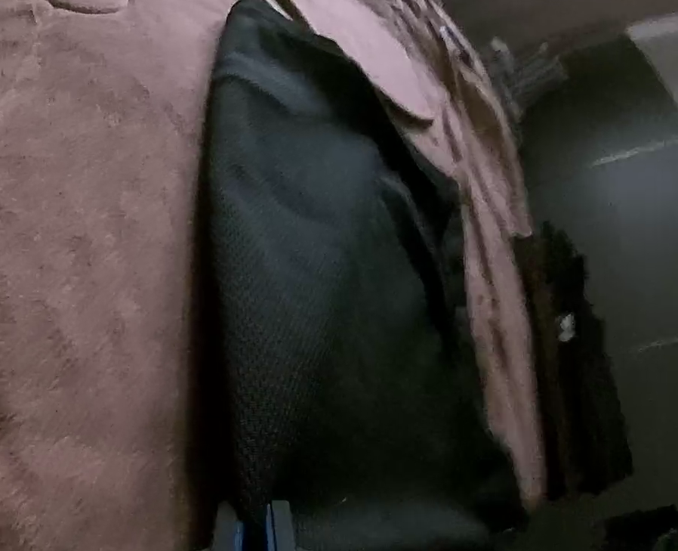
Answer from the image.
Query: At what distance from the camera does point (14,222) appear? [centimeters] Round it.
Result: 11
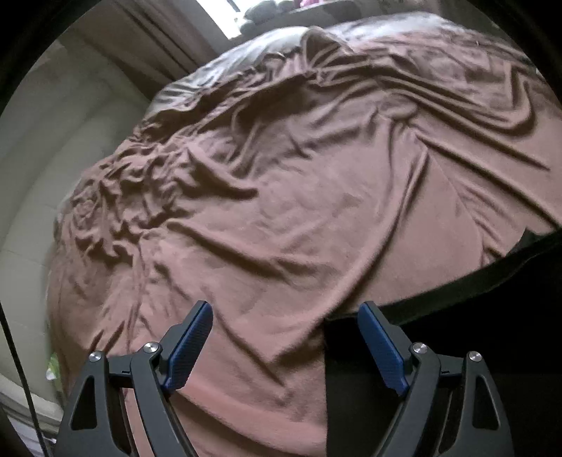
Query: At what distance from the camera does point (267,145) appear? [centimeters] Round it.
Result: 27
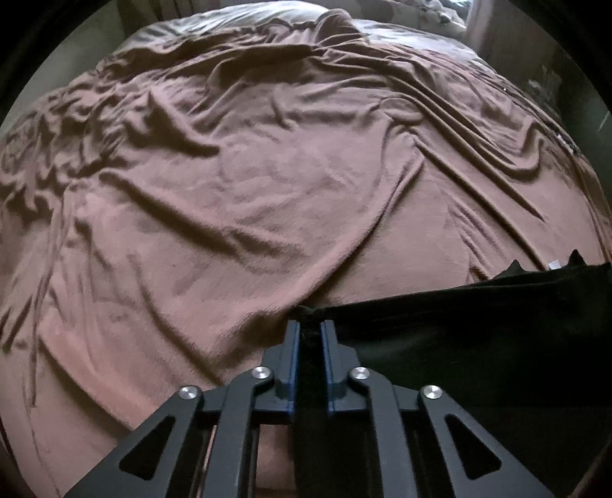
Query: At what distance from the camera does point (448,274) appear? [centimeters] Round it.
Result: 14
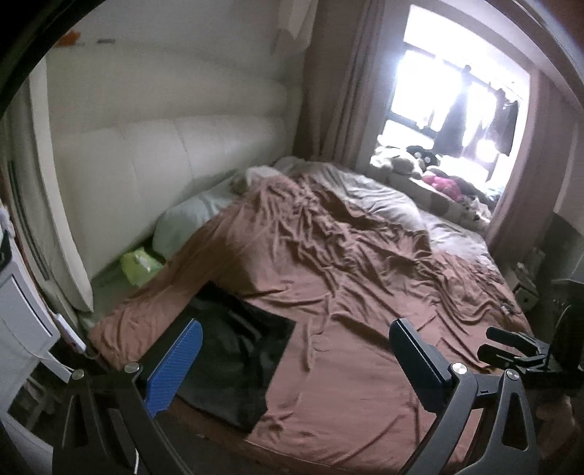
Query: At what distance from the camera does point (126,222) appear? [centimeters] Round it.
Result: 47
